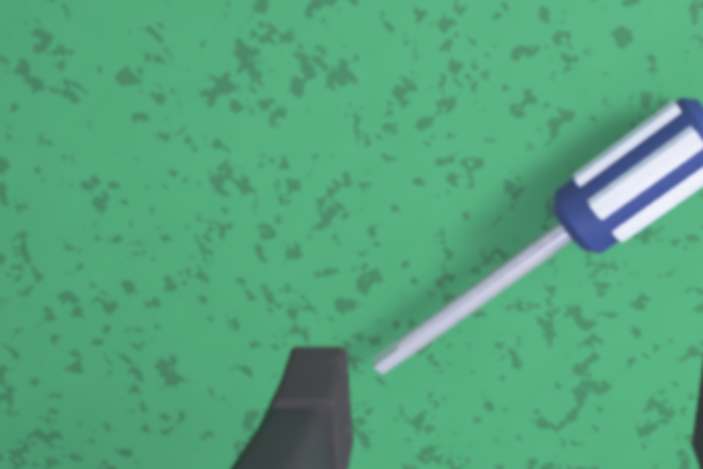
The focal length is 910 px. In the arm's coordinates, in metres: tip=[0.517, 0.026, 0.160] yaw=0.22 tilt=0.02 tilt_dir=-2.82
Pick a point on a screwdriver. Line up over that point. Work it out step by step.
Screwdriver: at (598, 208)
Spot straight below the gripper: (513, 207)
Gap right in the picture ~ 0.021 m
Gap up in the picture ~ 0.010 m
Picture right, in the arm's axes = (cos(yaw), sin(yaw)) = (cos(0.22), sin(0.22)) = (0.976, 0.218)
Picture up, in the arm's axes = (-sin(yaw), cos(yaw)) = (-0.218, 0.976)
Move = gap right * picture right + gap up * picture up = 0.021 * (0.976, 0.218) + 0.010 * (-0.218, 0.976) = (0.018, 0.014) m
Target = tip + move = (0.517, 0.026) + (0.018, 0.014) = (0.535, 0.040) m
Distance to move = sqrt(0.018**2 + 0.014**2) = 0.023 m
Lined up before moving (within 0.02 m)? 0.023 >= 0.02, so no
